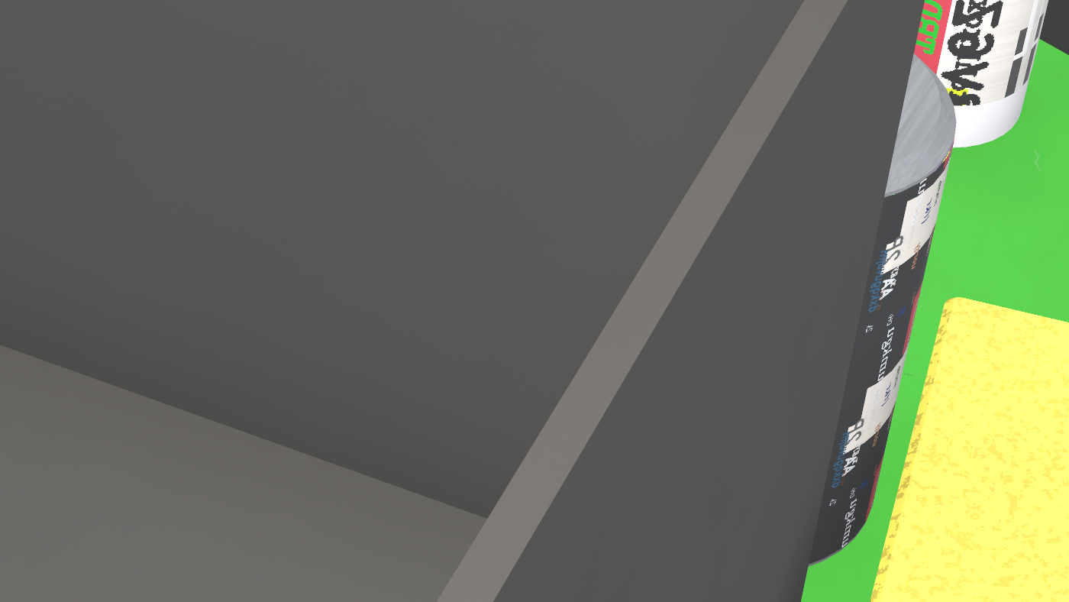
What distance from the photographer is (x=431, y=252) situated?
607 mm

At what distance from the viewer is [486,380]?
0.625m

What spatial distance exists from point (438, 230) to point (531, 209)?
2.5 centimetres

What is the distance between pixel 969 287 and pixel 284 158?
0.705 ft

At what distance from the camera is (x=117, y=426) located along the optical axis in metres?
0.667

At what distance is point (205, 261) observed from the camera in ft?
2.091

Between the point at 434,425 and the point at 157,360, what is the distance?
74 millimetres

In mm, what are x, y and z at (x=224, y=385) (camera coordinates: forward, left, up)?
(661, 75, -20)

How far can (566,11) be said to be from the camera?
1.810 ft

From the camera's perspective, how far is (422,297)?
617mm

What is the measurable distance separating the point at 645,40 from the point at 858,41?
3.43 inches

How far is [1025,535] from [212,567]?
18.5 cm

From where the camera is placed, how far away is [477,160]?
0.585m

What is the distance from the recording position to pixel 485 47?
56.6 centimetres

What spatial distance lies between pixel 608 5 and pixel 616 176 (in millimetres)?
42

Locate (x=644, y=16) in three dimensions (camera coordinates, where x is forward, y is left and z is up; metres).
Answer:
(0.545, -0.022, 0.056)

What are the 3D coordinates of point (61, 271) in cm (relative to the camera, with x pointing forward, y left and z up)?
(65.9, 11.3, 0.7)

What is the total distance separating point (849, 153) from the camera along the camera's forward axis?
0.497 m
